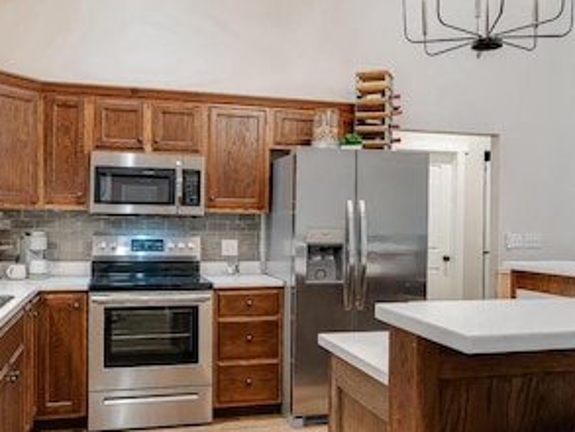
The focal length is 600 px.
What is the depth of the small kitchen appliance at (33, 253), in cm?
412.1
